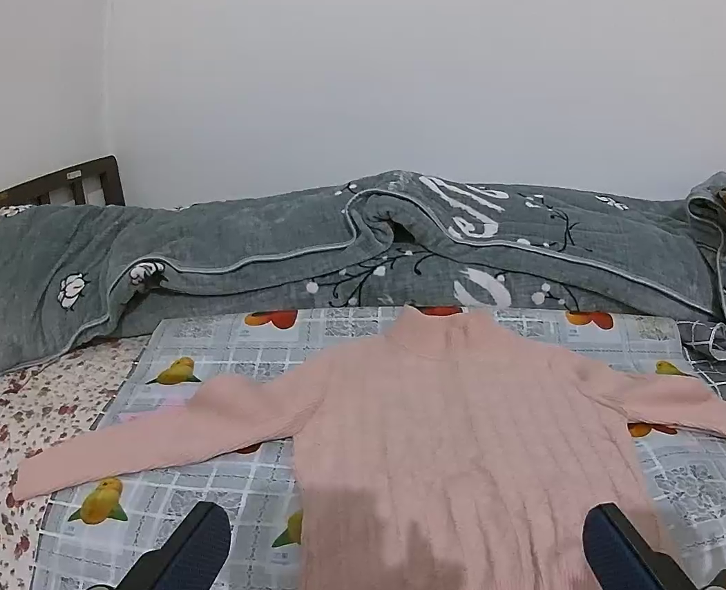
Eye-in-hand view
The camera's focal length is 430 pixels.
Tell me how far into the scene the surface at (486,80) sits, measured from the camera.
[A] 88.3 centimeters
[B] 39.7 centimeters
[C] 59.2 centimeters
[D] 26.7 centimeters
[A]
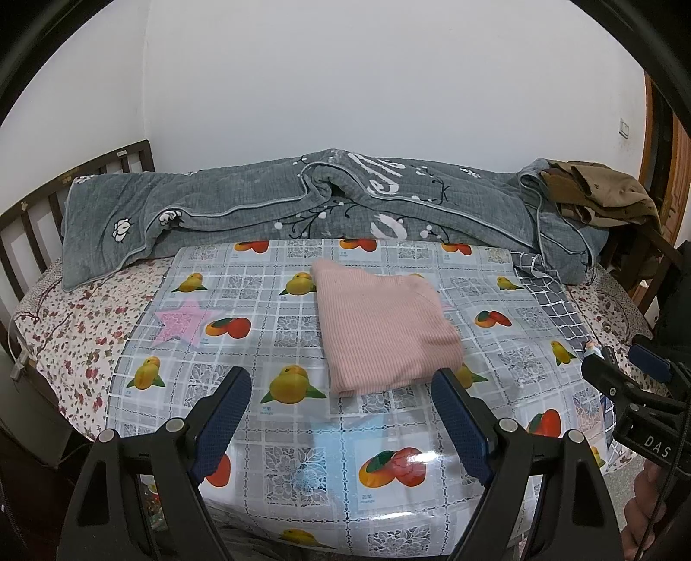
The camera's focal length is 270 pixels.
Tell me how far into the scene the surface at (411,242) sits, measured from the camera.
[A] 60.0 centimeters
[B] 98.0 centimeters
[A]
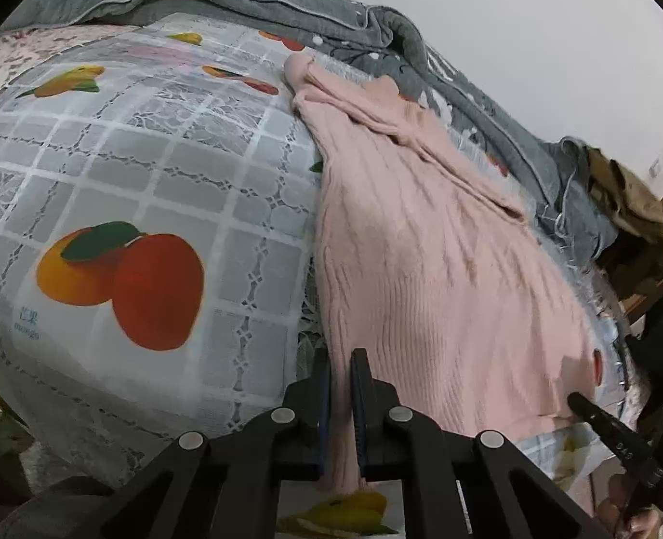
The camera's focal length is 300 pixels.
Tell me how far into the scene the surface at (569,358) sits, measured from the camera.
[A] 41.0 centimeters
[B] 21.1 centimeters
[B]
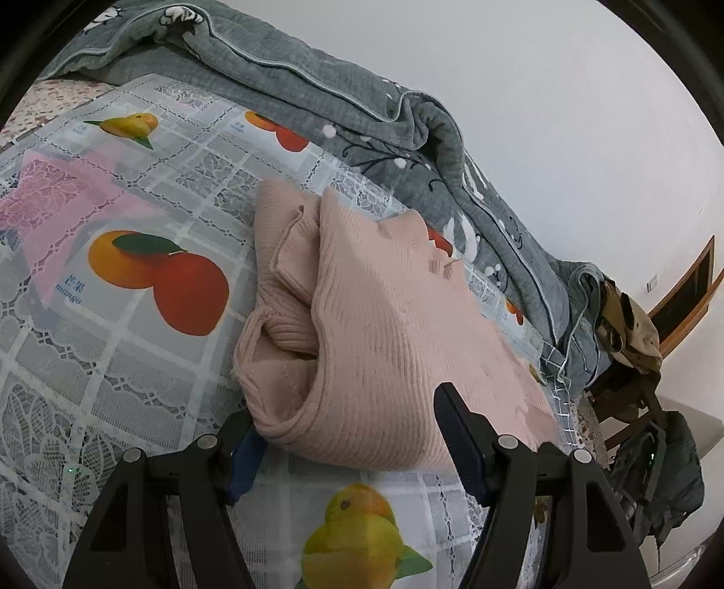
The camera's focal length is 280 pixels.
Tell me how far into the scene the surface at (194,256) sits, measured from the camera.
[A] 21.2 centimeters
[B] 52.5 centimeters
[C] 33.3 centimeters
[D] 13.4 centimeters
[D]
